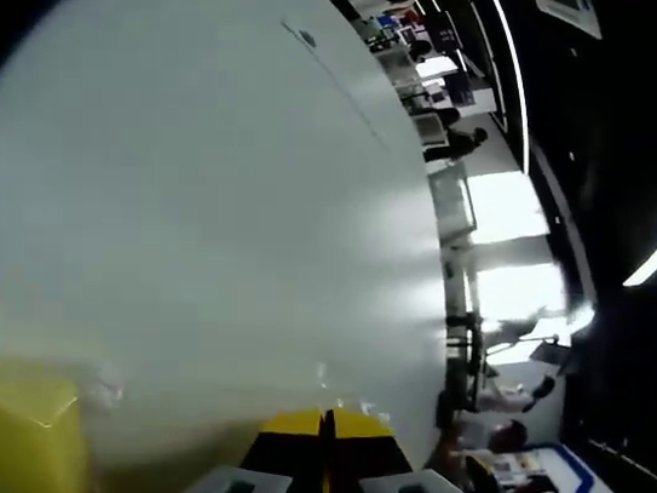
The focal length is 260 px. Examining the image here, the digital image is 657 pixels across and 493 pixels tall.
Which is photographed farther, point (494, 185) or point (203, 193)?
point (494, 185)

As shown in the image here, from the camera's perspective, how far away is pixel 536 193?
3878 millimetres

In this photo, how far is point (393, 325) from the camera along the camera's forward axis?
0.29m

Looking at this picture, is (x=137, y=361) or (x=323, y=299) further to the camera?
(x=323, y=299)

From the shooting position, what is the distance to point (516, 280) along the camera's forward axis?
358.4 centimetres

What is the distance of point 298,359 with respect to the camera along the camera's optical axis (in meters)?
0.15

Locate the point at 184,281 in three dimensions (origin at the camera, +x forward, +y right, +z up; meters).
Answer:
(0.099, -0.063, -0.013)

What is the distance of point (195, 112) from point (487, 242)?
501.7 cm

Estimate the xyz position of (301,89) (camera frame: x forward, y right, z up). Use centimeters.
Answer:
(22.7, -2.6, 16.4)

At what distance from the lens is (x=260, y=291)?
0.448 ft

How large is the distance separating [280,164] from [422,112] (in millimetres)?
3115

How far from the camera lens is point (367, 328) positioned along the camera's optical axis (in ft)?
0.76

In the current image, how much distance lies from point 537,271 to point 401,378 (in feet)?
15.62

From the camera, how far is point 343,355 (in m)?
0.19

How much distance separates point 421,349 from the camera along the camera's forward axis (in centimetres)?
39.5

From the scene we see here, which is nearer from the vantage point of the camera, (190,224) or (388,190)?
(190,224)

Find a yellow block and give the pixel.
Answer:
(12, 456)

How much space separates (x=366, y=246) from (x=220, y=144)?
17.8 centimetres
